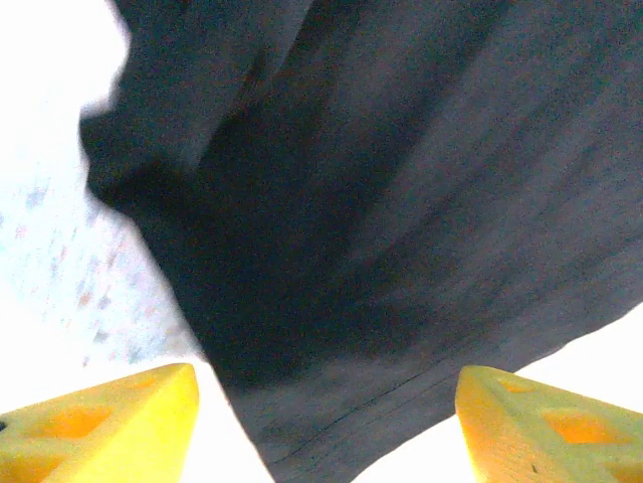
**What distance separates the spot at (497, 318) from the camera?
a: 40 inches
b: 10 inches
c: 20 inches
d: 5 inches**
d

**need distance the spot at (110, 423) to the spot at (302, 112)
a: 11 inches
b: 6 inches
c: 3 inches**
c

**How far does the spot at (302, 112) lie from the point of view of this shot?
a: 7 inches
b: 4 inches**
b

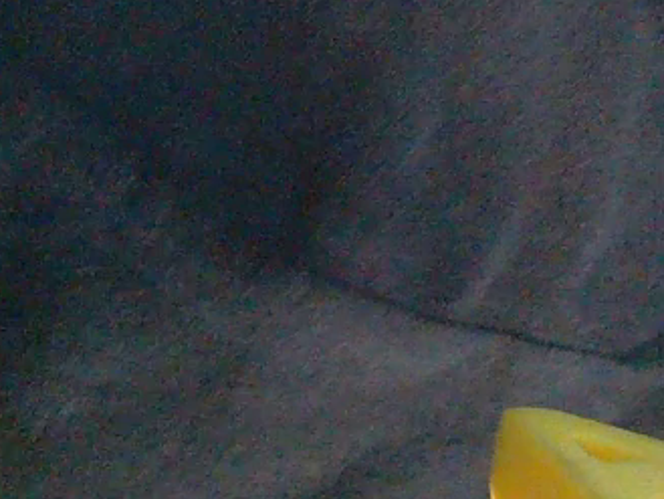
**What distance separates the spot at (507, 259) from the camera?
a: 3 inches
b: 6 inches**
b

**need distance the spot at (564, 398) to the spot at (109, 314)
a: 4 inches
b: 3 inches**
a

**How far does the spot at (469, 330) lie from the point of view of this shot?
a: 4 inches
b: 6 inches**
b

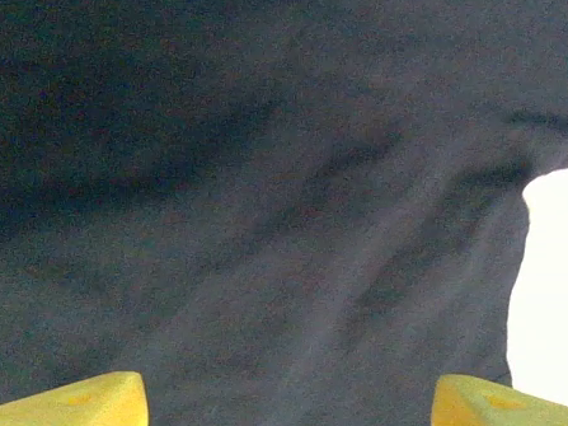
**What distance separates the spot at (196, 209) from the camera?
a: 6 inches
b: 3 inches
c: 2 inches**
a

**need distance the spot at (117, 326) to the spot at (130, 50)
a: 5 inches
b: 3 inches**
b

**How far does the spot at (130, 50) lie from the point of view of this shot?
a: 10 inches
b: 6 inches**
b

